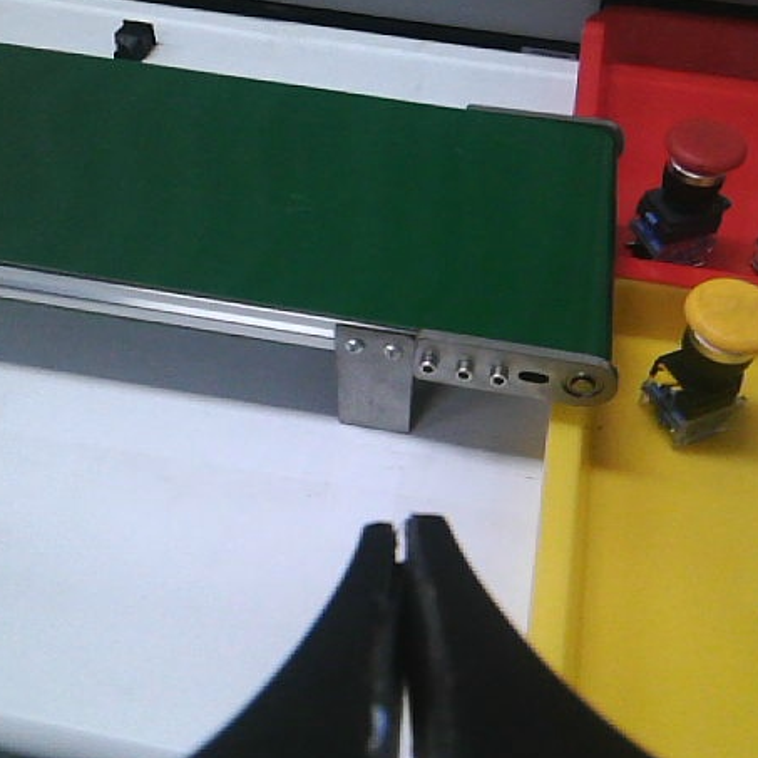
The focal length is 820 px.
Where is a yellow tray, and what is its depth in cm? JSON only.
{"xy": [666, 541], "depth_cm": 34.6}
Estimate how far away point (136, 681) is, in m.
0.309
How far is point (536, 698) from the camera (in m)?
0.071
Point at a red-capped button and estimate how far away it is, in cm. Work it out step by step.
Position in the image: (708, 148)
Edges: (668, 147), (747, 147)
Apparent size = 747 - 668 = 79 px
Physical size: about 3.5 cm
Distance = focal length * physical size / apparent size = 820 * 3.5 / 79 = 36.3 cm
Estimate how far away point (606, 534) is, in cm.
34.8
